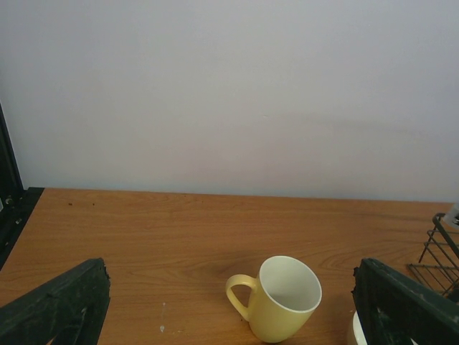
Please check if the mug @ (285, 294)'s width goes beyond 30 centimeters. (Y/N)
N
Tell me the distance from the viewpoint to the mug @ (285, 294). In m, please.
0.391 meters
